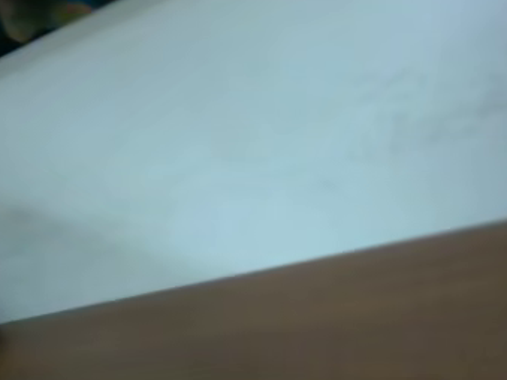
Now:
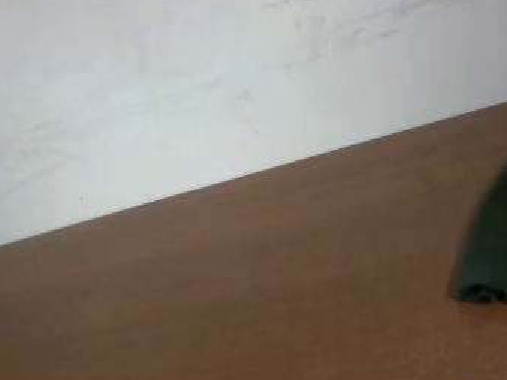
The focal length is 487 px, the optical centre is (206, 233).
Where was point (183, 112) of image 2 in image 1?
[264, 196]
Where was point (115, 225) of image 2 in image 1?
[191, 298]
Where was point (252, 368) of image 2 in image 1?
out of view
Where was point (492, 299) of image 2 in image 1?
out of view
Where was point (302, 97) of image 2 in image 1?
[382, 188]
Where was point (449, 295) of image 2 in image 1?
out of view
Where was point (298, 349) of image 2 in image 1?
out of view
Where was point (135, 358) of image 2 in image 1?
out of view
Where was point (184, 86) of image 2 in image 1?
[267, 171]
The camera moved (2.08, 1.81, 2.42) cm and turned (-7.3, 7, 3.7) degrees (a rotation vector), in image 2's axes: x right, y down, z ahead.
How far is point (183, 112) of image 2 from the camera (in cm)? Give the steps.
Same point in image 1: (264, 196)
Lens distortion: small
Corrected for the turn = (264, 196) rotated by (7.3, -7, -3.7) degrees = (200, 131)
Shift in y = 131 - 112 = 19 px
Pixels from centre = 131 - 233 = -102 px
Depth = (focal length · move down - pixels from centre · move ahead) / shift = (487 · 1.81 - (-102) · 2.42) / 19 = (881.47 - (-246.84)) / 19 = 1128.31 / 19 = 59.4 cm
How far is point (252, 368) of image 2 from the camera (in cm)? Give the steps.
Same point in image 1: out of view, so can't triangulate
Depth by eye ≈ 34.1 cm
